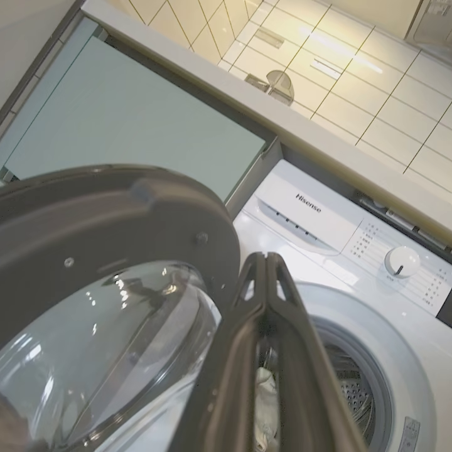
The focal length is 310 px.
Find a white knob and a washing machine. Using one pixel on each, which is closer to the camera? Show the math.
White knob: pixel (401, 261), depth ≈ 51.3 cm
Washing machine: pixel (49, 297), depth ≈ 20.5 cm
Comparison: 20.5 < 51.3
Closer: washing machine
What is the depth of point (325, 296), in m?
0.52
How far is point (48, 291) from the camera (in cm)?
20.3
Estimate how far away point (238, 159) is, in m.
0.60
